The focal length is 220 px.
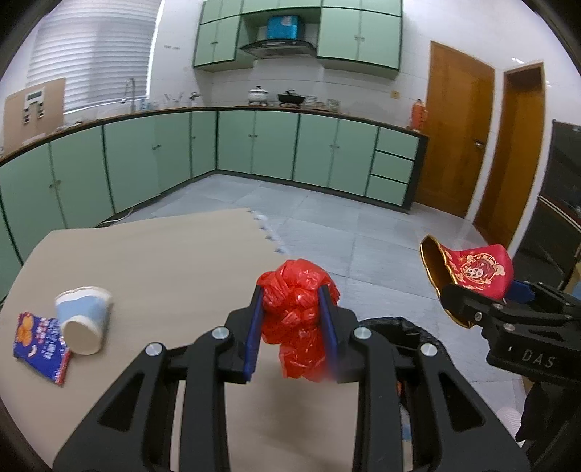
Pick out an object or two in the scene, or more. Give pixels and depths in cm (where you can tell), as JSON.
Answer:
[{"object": "blue-and-white paper cup", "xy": [85, 320]}, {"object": "beige mat", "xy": [163, 261], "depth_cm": 27.9}, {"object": "blue snack wrapper", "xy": [40, 343]}, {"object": "crumpled red plastic bag", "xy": [298, 320], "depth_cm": 10.3}]

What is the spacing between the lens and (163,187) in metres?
1.661

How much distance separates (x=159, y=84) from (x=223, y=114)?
84.0 cm

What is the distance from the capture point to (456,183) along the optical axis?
2030 millimetres

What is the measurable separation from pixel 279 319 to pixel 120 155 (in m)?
1.698

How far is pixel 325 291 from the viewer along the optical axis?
111mm

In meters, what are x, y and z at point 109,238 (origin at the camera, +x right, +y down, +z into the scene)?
(-0.333, 0.000, 0.305)

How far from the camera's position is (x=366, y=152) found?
1.792 meters

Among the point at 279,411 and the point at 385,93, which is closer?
the point at 279,411

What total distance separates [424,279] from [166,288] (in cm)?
126.3

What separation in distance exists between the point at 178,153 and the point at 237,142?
0.659m

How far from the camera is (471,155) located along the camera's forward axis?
1.811 meters

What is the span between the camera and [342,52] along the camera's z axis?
1.468 meters

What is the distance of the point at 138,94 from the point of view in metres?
1.427

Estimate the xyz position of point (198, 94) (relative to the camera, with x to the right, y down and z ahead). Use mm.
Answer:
(-1148, -1744, 2134)

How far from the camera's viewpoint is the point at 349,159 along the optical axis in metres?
1.872

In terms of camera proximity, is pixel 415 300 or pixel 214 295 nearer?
pixel 214 295

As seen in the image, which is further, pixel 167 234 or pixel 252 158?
pixel 252 158
